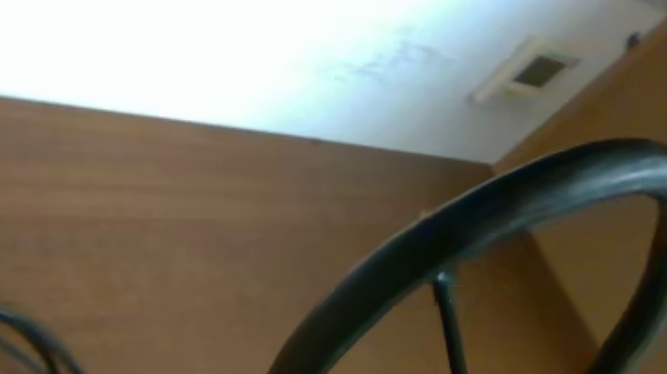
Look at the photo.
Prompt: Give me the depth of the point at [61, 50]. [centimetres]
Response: 57.8 centimetres.

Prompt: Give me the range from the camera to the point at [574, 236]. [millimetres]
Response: 1051 millimetres.

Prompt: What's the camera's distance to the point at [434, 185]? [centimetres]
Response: 99.6 centimetres.

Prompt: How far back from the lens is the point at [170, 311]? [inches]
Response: 22.0 inches.

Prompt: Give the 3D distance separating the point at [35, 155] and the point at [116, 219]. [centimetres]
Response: 10.3 centimetres.

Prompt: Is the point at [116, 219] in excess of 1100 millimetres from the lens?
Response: No.

